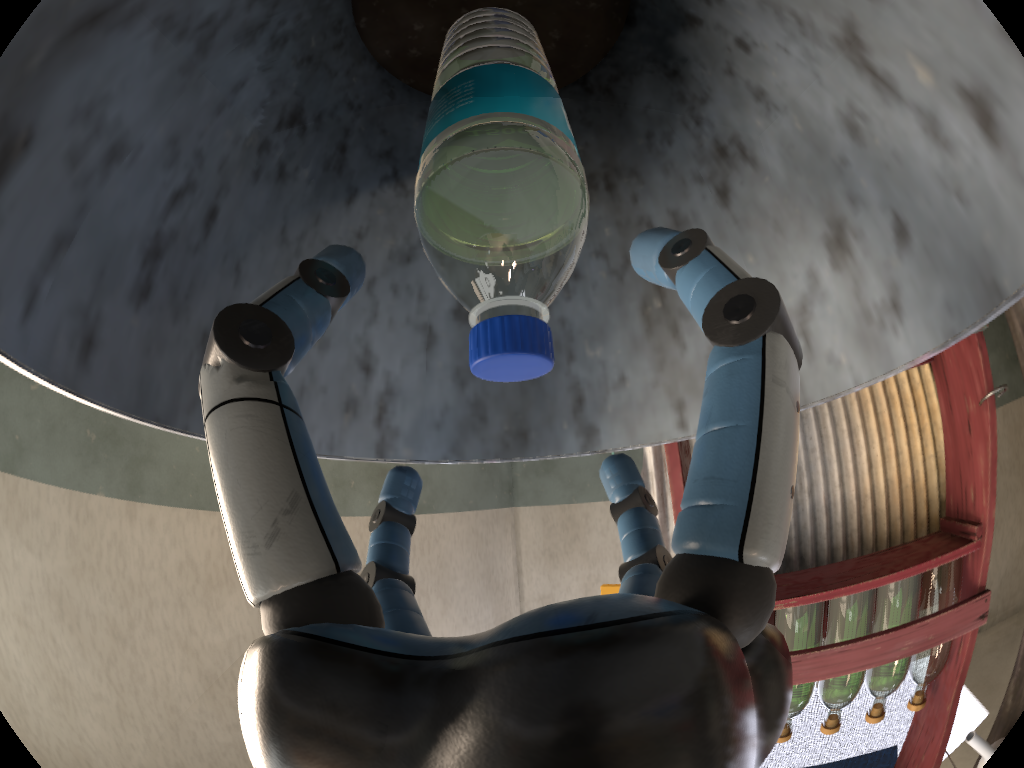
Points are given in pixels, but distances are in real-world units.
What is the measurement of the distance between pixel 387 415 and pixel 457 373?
52mm

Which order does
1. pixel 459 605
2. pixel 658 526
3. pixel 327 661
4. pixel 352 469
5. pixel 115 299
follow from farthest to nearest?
pixel 459 605
pixel 352 469
pixel 658 526
pixel 115 299
pixel 327 661

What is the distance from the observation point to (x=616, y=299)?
0.229 meters

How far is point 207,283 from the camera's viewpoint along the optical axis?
4.80 inches

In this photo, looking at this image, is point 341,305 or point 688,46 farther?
point 688,46

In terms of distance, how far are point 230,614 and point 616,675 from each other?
2067 mm

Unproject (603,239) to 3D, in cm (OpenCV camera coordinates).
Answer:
(6.5, -10.2, 24.0)

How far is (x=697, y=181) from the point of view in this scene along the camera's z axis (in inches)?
7.33

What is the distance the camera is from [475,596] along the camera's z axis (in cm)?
260.3

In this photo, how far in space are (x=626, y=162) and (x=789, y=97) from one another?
0.148 meters

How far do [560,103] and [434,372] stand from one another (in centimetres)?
18.1

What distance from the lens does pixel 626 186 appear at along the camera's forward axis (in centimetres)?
23.4

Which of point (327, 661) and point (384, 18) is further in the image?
point (384, 18)

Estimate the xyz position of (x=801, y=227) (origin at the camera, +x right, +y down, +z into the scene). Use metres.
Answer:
(0.137, -0.074, 0.124)

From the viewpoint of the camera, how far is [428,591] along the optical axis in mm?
2238

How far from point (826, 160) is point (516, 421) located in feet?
0.734

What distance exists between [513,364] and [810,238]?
15.1 centimetres

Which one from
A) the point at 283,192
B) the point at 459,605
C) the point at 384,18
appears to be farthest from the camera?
the point at 459,605

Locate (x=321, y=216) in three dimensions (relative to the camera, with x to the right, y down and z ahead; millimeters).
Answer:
(-121, -106, 194)

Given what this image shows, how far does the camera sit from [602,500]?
9.432ft

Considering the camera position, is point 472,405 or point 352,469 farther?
point 352,469

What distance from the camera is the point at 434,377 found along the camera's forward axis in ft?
0.745

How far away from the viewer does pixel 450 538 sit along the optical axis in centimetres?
255.8
